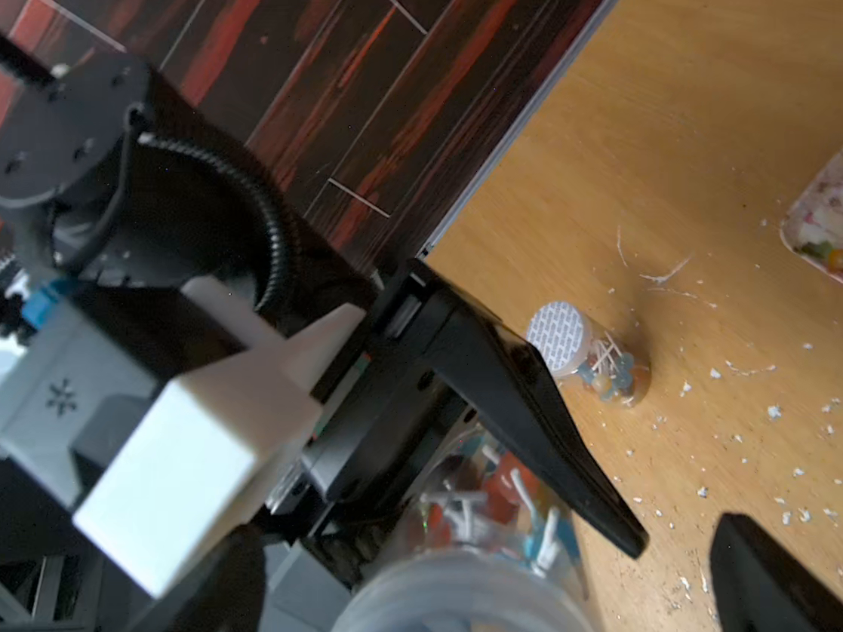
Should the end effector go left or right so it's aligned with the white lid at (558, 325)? Going by the photo, right.
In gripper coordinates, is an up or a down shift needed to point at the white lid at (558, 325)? Shift down.
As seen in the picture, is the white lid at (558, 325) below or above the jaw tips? In the picture, the white lid at (558, 325) is above the jaw tips.
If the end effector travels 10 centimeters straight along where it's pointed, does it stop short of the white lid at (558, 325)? Yes
